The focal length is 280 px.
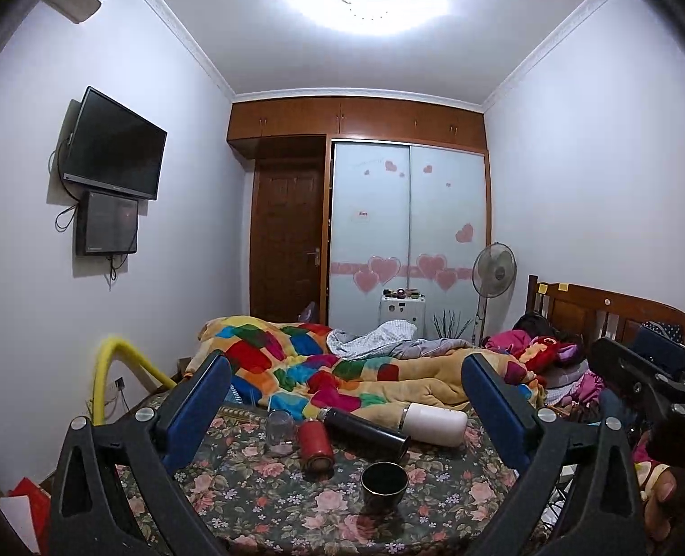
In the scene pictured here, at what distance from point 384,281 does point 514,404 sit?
235.3 cm

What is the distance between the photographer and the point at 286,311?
10.036 feet

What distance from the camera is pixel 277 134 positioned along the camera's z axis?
7.484 ft

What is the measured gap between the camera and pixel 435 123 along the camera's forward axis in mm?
2225

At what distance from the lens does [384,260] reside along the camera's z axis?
7.863 ft

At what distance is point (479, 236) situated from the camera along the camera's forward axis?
233.4 cm

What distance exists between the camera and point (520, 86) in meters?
1.435

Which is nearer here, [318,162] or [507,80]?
[507,80]

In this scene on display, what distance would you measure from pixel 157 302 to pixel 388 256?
186.3 centimetres

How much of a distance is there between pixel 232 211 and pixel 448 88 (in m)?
2.469

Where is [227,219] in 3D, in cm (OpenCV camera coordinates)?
(-115.7, -58.7, 258.9)

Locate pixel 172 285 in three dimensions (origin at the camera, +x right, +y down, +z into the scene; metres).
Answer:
(-1.188, 0.052, 1.670)

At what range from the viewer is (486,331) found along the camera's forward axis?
2.333m

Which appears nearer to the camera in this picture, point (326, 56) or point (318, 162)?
point (326, 56)

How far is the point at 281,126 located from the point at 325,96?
0.513m

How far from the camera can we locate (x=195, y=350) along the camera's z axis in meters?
1.978

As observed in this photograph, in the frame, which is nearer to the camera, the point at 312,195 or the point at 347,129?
the point at 347,129
